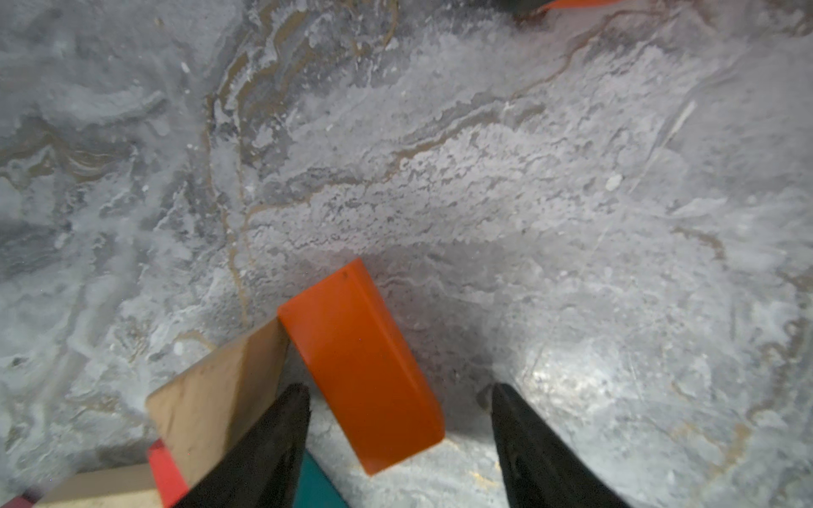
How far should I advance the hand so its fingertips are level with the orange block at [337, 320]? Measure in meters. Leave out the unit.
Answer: 0.006
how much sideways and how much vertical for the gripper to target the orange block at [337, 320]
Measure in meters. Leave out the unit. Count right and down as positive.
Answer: [-0.020, -0.028]
